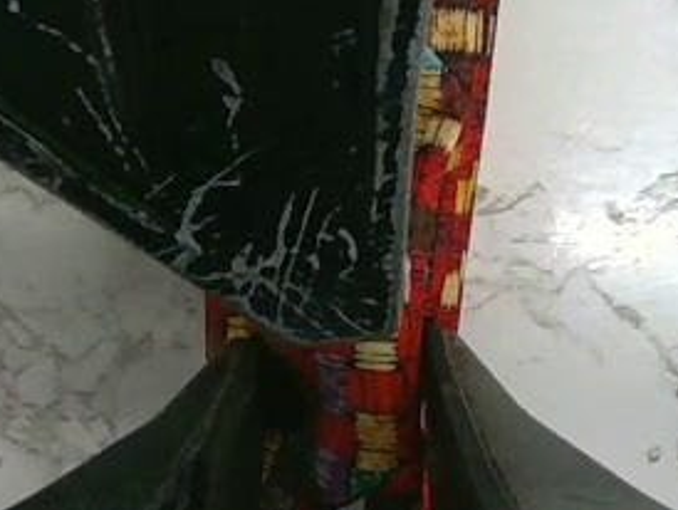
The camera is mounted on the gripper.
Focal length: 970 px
How far off is pixel <40, 372> from whoever took this picture? I need it in inches. Leave out the unit. -> 6.7
Camera distance of pixel <429, 479>? I need it in inches. Leave out the unit. -> 5.4
is pixel <496, 409> nearer to camera compared to pixel <112, 159>
True or false? -> False
Estimate the real-world distance between pixel <184, 159> and pixel <441, 194>. I need it in inches. Leave out the unit. -> 2.5
Which sits closer to the camera, pixel <184, 159> or pixel <181, 295>, in this frame? -> pixel <184, 159>
Please estimate how far pixel <429, 479> lies from pixel <40, 372>. I need it in inches. Leave out the unit. -> 2.9
If you stretched a string from pixel <112, 159> straight to pixel <496, 409>, how long would it be? I need it in inches. Leave out the unit. -> 2.0
How far off is pixel <441, 194> from whoever took this picture? I need it in inches. Leave out the unit. -> 5.6
